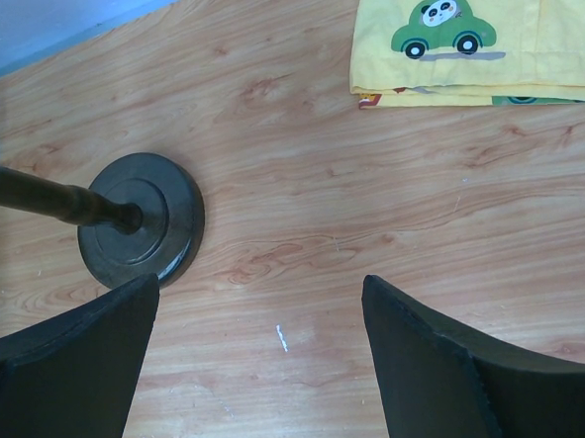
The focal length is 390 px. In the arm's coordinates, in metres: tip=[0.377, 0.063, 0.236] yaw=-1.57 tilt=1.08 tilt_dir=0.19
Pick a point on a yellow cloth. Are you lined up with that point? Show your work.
Yellow cloth: at (431, 51)
Where the gripper would land if lowered vertically: (344, 297)
Gap right in the picture ≈ 0.089 m
Gap up in the picture ≈ 0.224 m
Picture right, in the arm's axes = (cos(yaw), sin(yaw)) = (cos(-1.57), sin(-1.57)) = (0.001, -1.000)
Picture up, in the arm's axes = (-sin(yaw), cos(yaw)) = (1.000, 0.001)
Move = gap right × picture right + gap up × picture up = 0.089 × (0.001, -1.000) + 0.224 × (1.000, 0.001) = (0.224, -0.089) m
New position = tip + move = (0.377, 0.063) + (0.224, -0.089) = (0.601, -0.026) m
Distance to move = √(0.224² + (-0.089)²) = 0.241 m
Lined up (within 0.02 m)? 0.241 ≥ 0.02, so no
